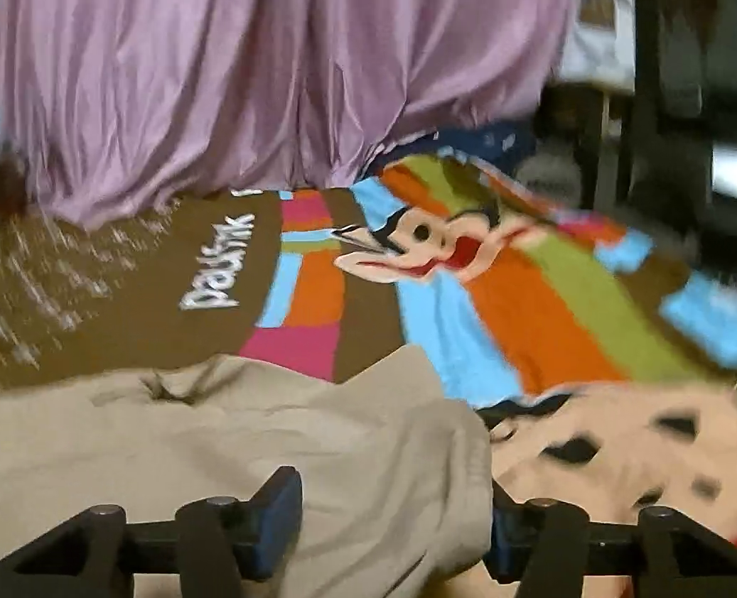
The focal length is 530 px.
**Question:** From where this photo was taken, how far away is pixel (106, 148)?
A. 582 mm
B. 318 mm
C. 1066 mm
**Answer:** C

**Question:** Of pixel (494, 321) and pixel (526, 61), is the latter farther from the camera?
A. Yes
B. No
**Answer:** A

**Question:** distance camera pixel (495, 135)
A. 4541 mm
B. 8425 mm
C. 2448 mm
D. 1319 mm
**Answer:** D

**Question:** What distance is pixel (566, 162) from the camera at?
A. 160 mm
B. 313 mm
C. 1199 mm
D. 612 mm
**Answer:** C

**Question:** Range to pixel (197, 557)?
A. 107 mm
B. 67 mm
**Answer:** B

